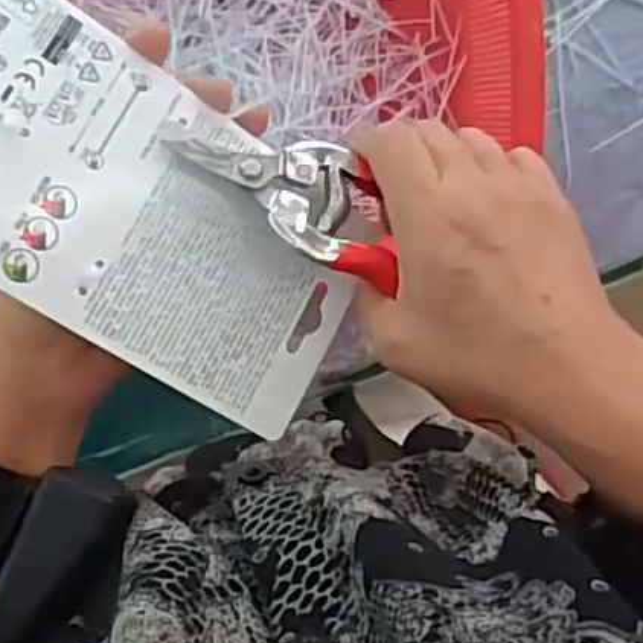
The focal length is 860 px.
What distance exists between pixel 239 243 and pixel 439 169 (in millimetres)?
81

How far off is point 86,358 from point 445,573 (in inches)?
6.05

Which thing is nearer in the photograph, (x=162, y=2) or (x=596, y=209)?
(x=162, y=2)

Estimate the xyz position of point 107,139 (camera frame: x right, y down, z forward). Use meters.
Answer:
(-0.077, -0.066, 0.310)

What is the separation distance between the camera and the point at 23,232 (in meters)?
0.29

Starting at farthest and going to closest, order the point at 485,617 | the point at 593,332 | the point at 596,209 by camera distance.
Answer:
1. the point at 596,209
2. the point at 593,332
3. the point at 485,617

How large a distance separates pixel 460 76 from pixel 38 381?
14.81 inches

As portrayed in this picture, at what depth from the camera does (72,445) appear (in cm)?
34.9

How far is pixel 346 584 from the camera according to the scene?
0.934ft

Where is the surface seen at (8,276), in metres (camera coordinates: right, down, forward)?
(-0.106, -0.015, 0.292)

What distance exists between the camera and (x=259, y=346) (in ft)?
1.11

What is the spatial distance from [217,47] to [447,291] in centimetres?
31.1

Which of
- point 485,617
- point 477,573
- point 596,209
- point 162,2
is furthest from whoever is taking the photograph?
point 596,209

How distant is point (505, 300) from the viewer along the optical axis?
299 mm

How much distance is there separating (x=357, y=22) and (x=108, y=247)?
31.7 centimetres

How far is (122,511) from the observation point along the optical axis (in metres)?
0.32

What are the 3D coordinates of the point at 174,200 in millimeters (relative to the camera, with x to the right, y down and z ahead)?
(-55, -46, 321)

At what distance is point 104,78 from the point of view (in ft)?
1.01

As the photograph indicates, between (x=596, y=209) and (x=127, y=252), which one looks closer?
(x=127, y=252)

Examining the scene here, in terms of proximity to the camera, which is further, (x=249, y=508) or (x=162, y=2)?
(x=162, y=2)

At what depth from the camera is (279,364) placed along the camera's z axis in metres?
0.34

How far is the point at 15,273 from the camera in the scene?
0.29 m

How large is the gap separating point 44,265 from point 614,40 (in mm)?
466
